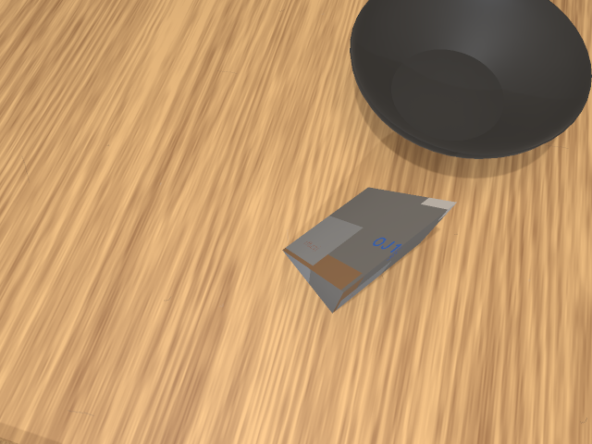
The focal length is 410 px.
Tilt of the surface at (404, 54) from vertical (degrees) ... 55
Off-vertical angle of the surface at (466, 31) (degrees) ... 51
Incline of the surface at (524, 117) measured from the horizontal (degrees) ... 40
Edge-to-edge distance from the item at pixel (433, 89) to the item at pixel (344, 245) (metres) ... 0.04
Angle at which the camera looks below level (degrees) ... 69
